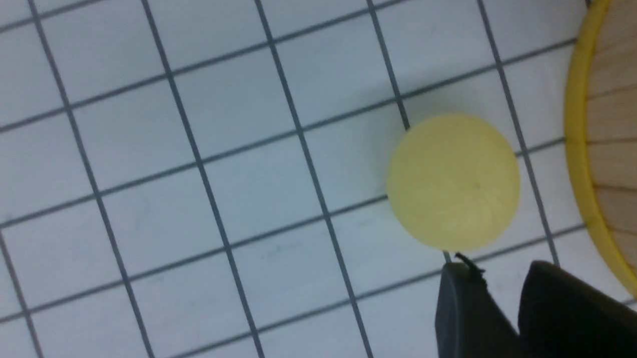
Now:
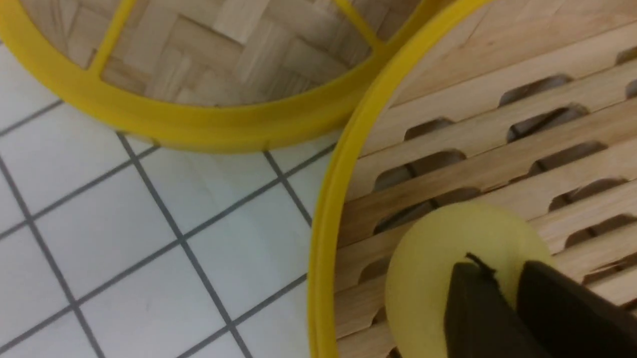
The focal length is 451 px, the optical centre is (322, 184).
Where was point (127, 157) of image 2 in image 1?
out of view
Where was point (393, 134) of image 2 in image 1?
out of view
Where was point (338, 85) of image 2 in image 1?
out of view
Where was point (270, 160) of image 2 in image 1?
out of view
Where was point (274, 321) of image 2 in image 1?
[528, 73]
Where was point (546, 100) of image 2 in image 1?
out of view
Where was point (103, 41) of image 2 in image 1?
out of view
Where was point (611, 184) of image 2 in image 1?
out of view
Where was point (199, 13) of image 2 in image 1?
out of view
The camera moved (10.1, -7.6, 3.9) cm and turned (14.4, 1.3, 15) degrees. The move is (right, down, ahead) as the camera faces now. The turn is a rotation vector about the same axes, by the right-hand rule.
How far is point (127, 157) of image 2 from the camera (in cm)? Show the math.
Same point in image 1: out of view, so can't triangulate
Depth ≈ 19.9 cm
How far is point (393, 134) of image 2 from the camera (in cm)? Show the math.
Same point in image 1: out of view, so can't triangulate
Depth ≈ 15.8 cm
